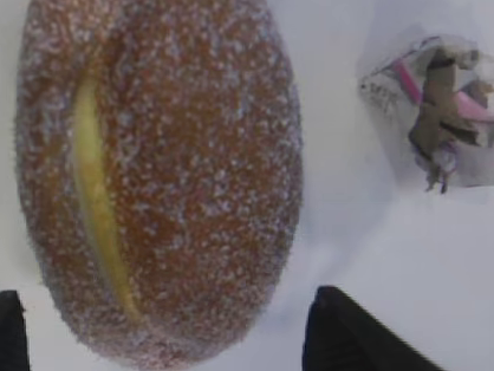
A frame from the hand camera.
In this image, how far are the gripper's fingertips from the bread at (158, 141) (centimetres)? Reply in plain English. The separation between the fingertips and the bread at (158, 141) measures 3.7 centimeters.
